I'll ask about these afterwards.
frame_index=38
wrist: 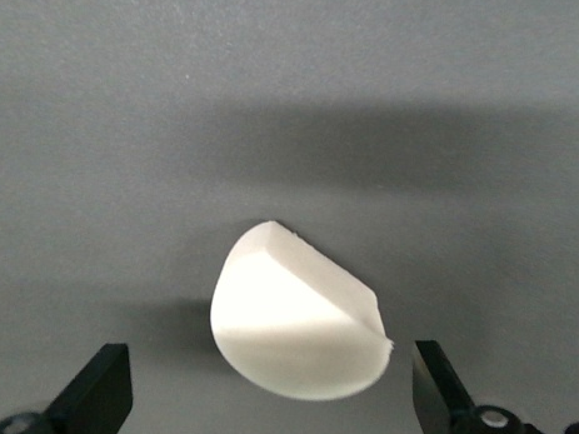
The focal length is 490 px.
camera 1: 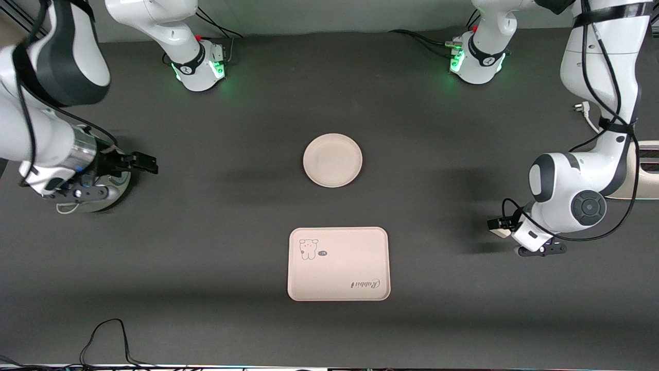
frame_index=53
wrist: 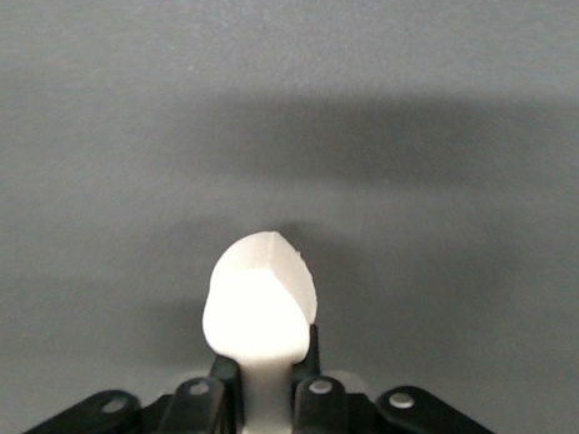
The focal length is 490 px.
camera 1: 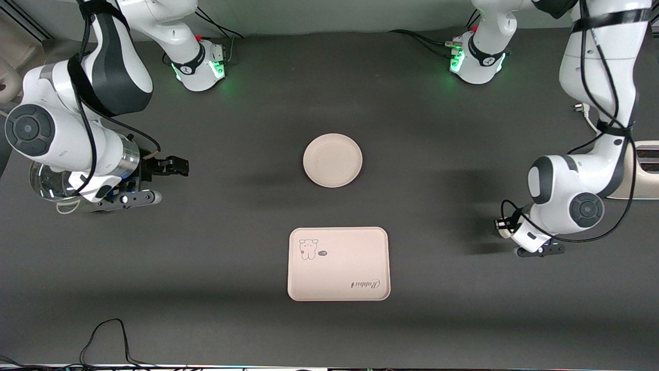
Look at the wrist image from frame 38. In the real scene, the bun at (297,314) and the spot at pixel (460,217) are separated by 0.071m, point to point.
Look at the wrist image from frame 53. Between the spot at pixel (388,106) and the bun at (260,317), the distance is 0.081m.
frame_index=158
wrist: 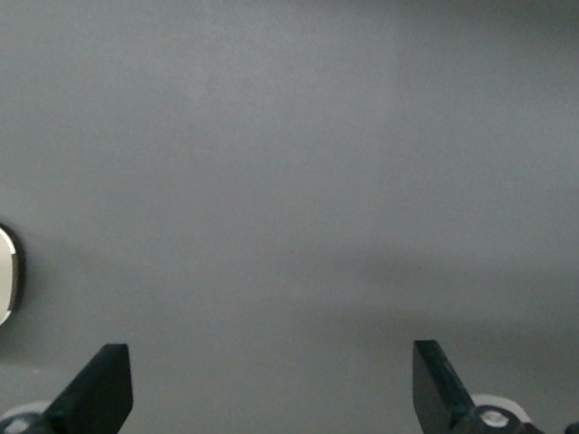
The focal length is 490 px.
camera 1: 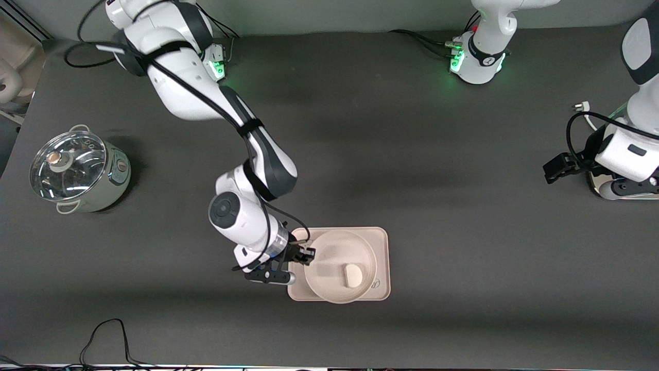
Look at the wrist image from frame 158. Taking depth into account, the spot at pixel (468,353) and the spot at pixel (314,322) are 0.181m apart.
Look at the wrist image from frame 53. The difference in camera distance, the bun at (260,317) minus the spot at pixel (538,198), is -0.035m.
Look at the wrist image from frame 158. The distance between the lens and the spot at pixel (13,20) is 0.542m.
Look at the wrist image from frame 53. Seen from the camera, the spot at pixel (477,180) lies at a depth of 0.169m.
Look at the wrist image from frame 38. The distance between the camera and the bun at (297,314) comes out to 0.158m.
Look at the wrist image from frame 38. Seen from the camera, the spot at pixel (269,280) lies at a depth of 0.157m.
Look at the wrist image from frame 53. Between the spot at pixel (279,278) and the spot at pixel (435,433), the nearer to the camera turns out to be the spot at pixel (435,433).
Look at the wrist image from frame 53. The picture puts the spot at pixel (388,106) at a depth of 0.161m.
